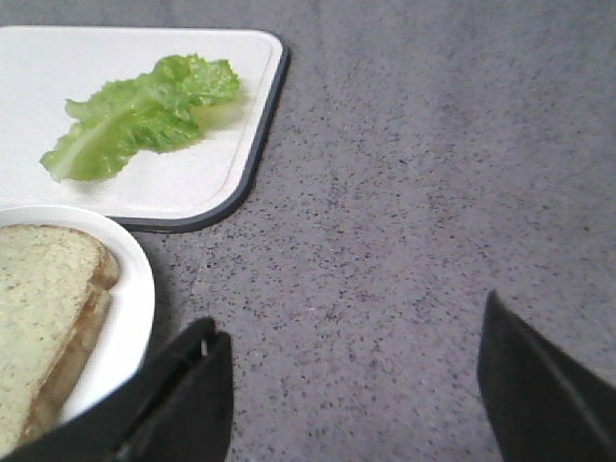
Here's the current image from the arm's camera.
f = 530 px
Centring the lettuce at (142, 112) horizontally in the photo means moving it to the right.
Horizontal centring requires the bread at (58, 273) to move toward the right.
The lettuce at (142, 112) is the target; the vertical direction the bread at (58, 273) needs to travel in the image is up.
